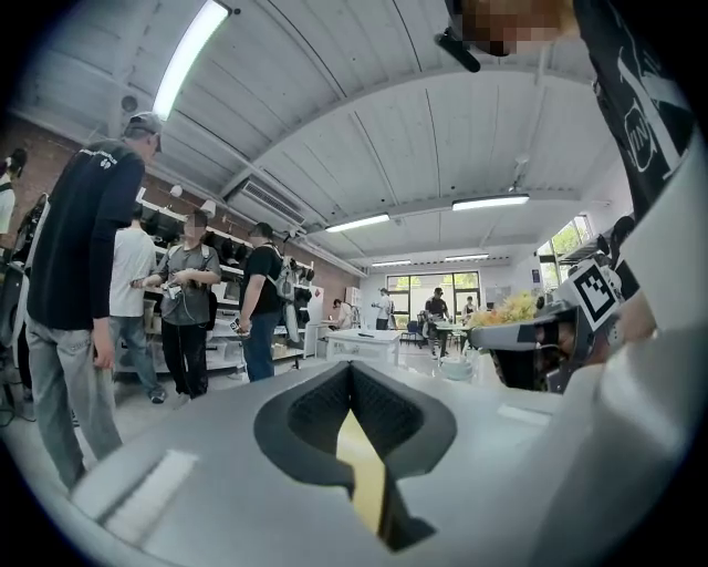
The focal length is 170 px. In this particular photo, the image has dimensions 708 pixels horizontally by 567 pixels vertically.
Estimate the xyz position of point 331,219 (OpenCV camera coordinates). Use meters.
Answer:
(-0.426, -1.313, 3.502)

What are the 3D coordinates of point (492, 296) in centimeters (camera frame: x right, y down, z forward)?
(480.4, 55.6, 462.3)

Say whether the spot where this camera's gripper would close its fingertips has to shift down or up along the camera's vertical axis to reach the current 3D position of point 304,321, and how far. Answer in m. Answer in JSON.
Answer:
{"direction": "down", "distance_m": 0.778}

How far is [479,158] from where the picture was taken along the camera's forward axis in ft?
5.191

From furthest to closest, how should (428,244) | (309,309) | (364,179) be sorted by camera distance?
(428,244)
(309,309)
(364,179)

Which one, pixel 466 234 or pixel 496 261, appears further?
pixel 496 261

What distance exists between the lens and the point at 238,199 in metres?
2.240

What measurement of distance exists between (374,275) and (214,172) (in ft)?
16.451

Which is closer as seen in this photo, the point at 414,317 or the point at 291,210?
the point at 291,210

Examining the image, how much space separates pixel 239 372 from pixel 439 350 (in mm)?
4292

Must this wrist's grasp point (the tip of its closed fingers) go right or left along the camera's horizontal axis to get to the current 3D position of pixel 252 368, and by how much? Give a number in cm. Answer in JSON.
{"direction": "left", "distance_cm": 87.3}

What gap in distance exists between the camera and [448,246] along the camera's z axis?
415.9cm

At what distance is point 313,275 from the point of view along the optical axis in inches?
134.00

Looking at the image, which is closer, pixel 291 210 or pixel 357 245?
pixel 291 210

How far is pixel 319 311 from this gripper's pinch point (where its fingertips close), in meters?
3.705

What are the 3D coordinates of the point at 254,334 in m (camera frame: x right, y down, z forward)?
(-0.800, 0.462, 1.243)

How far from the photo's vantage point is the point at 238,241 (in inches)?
79.73

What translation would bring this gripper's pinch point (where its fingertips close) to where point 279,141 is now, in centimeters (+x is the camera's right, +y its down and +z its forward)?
(-81.0, -161.3, 135.4)

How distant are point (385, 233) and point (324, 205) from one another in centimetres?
170.1

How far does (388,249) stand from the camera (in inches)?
192.45

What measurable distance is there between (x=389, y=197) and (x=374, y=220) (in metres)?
0.509

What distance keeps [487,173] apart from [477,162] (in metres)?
0.306

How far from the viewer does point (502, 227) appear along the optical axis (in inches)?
120.31

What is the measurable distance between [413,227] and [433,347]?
2.967 meters

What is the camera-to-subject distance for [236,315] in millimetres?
1952

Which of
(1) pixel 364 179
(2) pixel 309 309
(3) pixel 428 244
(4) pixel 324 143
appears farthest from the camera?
(3) pixel 428 244

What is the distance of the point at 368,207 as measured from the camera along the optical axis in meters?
3.012
